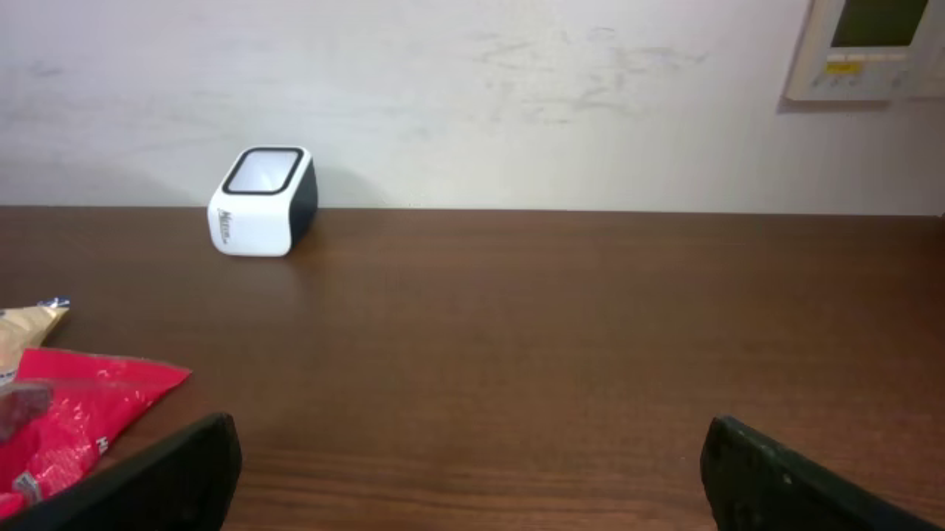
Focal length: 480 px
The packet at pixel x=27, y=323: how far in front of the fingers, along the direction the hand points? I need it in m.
0.236 m
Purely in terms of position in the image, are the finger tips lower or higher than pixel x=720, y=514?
Higher
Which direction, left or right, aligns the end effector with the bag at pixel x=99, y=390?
Left
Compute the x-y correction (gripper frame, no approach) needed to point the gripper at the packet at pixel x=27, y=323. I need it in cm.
33.8 cm left, 12.1 cm down
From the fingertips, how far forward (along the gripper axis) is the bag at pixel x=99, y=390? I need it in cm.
17.3 cm
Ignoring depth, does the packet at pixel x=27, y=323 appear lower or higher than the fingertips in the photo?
Higher
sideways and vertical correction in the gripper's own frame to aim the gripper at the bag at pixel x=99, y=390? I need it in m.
0.241 m left, 0.132 m down
